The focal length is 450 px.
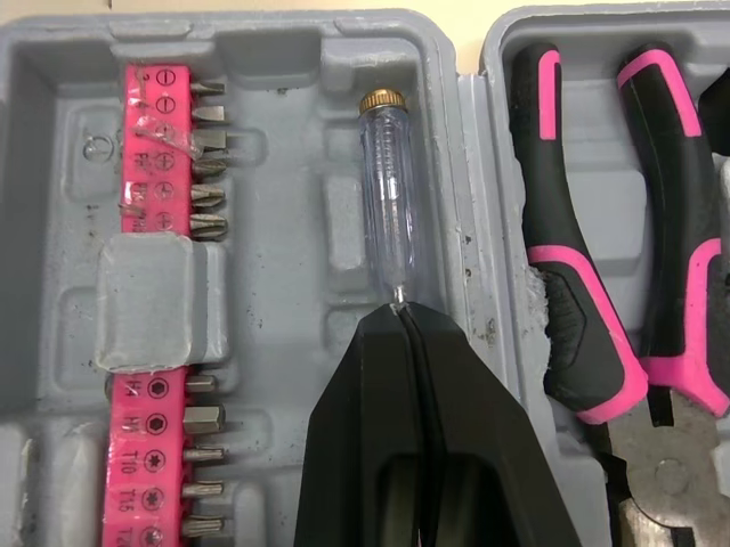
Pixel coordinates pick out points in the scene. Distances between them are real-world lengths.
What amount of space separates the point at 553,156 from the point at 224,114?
0.272 ft

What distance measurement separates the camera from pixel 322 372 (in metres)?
0.107

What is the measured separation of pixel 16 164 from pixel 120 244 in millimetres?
35

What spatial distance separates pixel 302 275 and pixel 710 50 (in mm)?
118

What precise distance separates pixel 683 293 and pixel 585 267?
2.6cm

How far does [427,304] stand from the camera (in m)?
0.103

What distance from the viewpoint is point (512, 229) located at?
0.099 meters

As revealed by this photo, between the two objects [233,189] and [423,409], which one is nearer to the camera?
[423,409]

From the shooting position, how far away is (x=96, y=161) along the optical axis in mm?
115

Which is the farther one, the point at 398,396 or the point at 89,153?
the point at 89,153

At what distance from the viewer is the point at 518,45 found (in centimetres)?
11.1

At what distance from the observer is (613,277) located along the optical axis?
0.116 meters

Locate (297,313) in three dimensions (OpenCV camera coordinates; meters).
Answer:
(-0.016, 0.009, 0.109)

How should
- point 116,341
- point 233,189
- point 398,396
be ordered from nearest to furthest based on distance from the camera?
1. point 398,396
2. point 116,341
3. point 233,189

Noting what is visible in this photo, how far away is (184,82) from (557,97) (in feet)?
0.299

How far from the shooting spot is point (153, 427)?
9.3cm

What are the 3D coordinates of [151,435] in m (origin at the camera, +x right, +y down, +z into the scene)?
(-0.044, 0.033, 0.092)

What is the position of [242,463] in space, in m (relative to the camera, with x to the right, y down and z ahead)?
(-0.028, 0.042, 0.101)

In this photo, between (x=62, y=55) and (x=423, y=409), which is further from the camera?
(x=62, y=55)

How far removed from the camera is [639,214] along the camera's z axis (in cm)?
11.7

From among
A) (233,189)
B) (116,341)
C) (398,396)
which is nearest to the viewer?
(398,396)

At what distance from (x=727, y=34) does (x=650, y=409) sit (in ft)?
0.314

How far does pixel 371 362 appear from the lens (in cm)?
7.0
